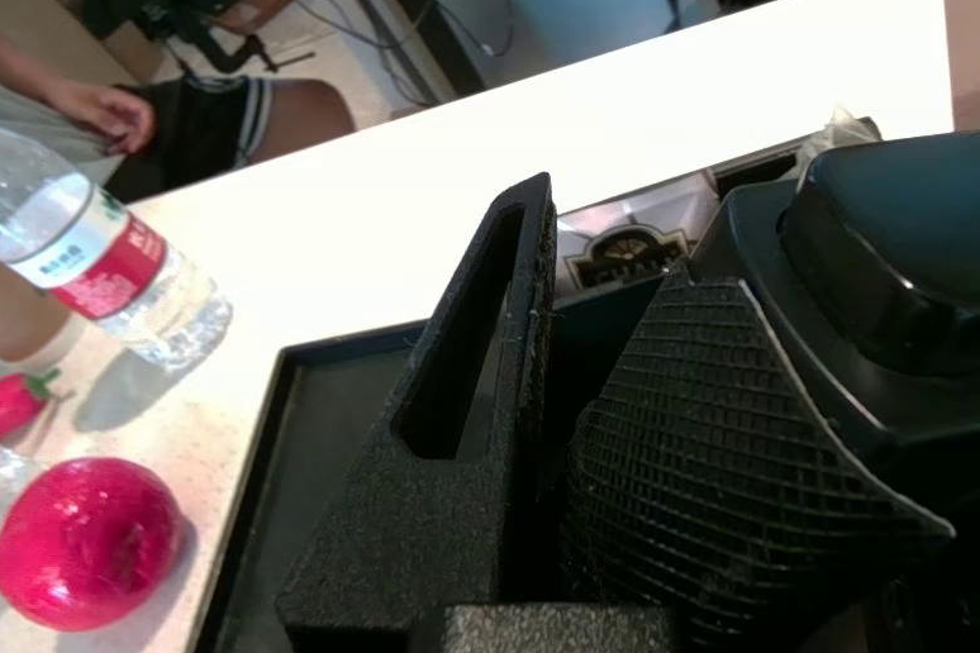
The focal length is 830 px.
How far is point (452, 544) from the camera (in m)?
0.07
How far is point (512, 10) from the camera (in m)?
2.07
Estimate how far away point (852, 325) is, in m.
0.06
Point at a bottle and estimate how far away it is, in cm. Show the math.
Location: (17, 199)
Opposite edges: (14, 268), (79, 172)
Span in pixels = √((79 − 14)² + (268 − 172)²) = 116 px
Real span ≈ 6.1 cm
Depth = focal length × real span ÷ span in pixels = 830 × 6.1 ÷ 116 = 43.6 cm
